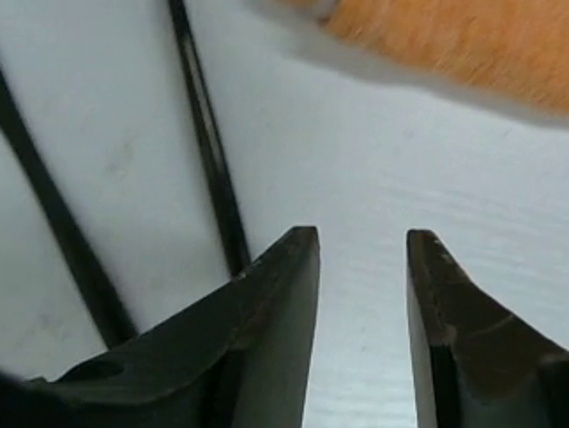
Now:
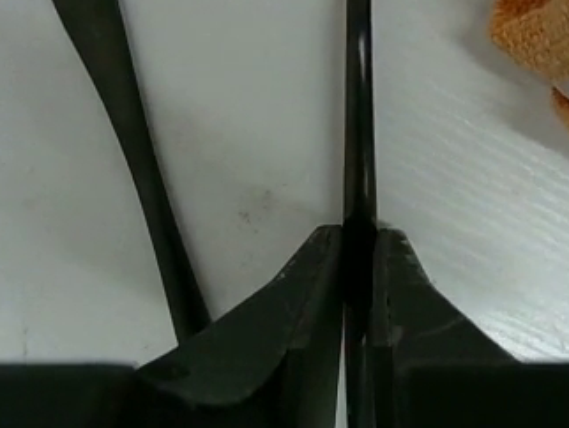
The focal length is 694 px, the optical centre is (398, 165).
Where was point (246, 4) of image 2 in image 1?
[83, 5]
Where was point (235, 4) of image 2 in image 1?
[75, 6]
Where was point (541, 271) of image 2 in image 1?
[348, 158]
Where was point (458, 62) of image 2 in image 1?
[249, 18]
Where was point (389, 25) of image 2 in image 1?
[193, 1]
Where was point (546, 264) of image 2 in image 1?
[350, 151]
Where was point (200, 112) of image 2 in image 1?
[62, 92]
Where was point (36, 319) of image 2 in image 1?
out of view
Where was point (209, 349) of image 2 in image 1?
on the gripper
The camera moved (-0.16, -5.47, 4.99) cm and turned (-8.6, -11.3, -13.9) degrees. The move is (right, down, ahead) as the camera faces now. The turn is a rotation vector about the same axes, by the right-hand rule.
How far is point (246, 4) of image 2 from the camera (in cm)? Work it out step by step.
In image 1: (83, 5)
Lens distortion: small
With the camera's turn undone = (83, 5) rotated by (8.6, 11.3, 13.9) degrees = (282, -151)
Parallax in y = -151 - 4 = -155 px
Pixels from centre = -151 - 165 = -316 px
Depth = (focal length * move down - pixels from centre * move ahead) / parallax = (694 * (-5.47) - (-316) * 4.99) / (-155) = (-3796.18 - (-1576.84)) / (-155) = -2219.34 / (-155) = 14.3 cm
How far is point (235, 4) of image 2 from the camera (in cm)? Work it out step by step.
In image 1: (75, 6)
Lens distortion: small
With the camera's turn undone = (75, 6) rotated by (8.6, 11.3, 13.9) degrees = (274, -151)
Parallax in y = -151 - 4 = -155 px
Pixels from centre = -151 - 165 = -316 px
Depth = (focal length * move down - pixels from centre * move ahead) / parallax = (694 * (-5.47) - (-316) * 4.99) / (-155) = (-3796.18 - (-1576.84)) / (-155) = -2219.34 / (-155) = 14.3 cm
